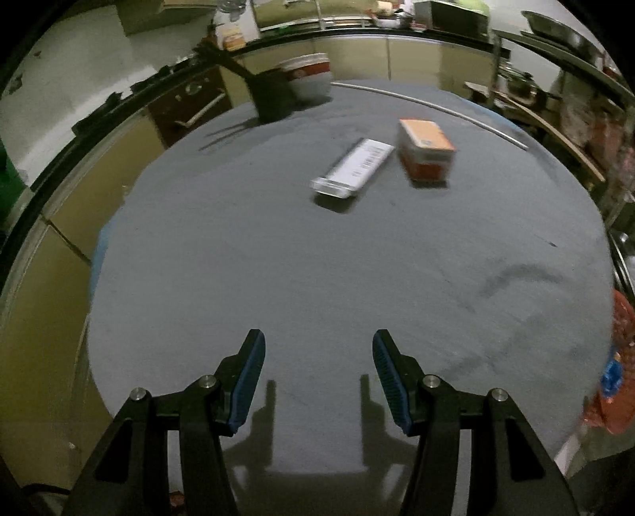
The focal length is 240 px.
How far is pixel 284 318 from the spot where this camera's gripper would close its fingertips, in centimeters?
5.8

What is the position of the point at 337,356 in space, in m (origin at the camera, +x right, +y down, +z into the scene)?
(0.014, 0.058, 0.162)

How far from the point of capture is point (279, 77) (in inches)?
13.67

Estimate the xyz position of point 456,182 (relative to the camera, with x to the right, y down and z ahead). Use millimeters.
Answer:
(165, -105, 240)

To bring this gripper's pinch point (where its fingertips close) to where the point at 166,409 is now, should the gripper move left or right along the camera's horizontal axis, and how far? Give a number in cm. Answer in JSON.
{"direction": "left", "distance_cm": 5.3}

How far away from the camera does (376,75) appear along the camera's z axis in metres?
1.058

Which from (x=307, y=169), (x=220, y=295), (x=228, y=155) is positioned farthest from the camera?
(x=228, y=155)

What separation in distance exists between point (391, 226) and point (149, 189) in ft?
1.347

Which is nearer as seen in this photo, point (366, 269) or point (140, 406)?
point (140, 406)

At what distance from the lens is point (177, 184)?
1.088 ft

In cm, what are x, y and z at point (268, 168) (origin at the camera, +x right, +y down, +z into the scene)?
(-6.5, -13.9, 30.1)

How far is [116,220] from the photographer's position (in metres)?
0.321

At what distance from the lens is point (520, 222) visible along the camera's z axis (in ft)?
0.645

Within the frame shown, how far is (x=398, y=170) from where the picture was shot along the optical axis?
261 mm

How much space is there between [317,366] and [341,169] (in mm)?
200

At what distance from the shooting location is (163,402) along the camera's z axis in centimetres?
6.7

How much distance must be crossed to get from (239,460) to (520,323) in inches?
9.40

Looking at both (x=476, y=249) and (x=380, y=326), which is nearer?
(x=380, y=326)

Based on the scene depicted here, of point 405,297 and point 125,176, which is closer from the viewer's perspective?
point 405,297

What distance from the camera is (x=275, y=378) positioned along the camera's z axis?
0.159 metres

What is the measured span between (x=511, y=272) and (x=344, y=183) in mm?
186

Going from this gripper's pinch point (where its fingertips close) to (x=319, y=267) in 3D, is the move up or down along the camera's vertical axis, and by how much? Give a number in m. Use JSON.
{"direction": "up", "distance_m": 0.039}

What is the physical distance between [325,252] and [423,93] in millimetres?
534

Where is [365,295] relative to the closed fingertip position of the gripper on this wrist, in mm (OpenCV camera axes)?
(37, -17, 53)

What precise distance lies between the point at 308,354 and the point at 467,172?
0.284 metres

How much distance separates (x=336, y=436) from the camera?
0.431 feet

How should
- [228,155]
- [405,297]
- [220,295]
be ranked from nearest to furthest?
[405,297]
[220,295]
[228,155]
